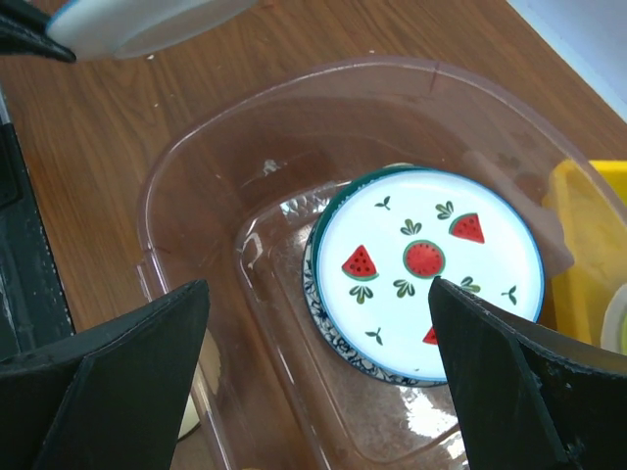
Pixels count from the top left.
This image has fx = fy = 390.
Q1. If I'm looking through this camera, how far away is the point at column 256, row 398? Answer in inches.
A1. Depth: 16.0 inches.

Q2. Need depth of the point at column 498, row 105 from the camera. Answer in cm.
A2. Depth: 31.3 centimetres.

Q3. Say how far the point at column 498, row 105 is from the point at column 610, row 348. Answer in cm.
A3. My estimate is 24.7 centimetres.

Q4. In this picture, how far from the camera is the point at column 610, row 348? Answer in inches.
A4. Estimated at 13.9 inches.

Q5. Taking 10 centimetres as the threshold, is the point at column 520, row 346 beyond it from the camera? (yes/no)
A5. no

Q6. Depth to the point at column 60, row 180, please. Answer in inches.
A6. The point at column 60, row 180 sits about 20.0 inches away.

